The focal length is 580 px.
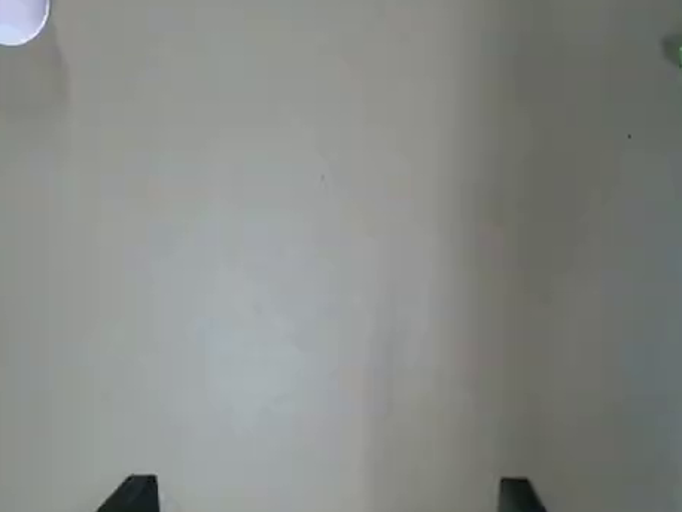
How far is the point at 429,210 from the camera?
577 millimetres

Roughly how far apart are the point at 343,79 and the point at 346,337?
0.836 feet

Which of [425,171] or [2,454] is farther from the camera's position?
[2,454]

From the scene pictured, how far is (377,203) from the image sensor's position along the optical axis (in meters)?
0.58

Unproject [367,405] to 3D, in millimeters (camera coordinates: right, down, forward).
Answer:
(28, 159, 602)

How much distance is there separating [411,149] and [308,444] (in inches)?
12.83

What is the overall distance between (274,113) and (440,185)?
0.577 ft

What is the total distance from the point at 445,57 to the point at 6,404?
585 millimetres

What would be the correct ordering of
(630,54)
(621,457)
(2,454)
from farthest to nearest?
(2,454), (621,457), (630,54)

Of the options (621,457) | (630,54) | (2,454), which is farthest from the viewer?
(2,454)

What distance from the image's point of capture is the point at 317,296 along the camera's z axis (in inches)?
23.36

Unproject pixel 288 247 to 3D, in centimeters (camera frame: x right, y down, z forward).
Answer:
(-5.3, -0.8, 59.0)

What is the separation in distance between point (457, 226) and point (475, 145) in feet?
0.27

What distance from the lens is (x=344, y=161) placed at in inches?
22.73

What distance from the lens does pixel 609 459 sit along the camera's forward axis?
0.59m

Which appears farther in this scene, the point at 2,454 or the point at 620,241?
the point at 2,454

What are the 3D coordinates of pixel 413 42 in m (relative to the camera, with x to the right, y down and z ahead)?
(0.069, -0.202, 0.561)

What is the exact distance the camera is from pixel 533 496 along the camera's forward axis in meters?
0.12

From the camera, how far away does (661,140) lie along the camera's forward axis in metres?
0.55

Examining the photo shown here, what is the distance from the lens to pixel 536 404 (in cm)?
58.9

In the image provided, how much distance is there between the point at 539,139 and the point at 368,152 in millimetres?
167

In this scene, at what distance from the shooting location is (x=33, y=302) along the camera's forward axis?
614mm

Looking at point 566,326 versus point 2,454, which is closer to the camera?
point 566,326
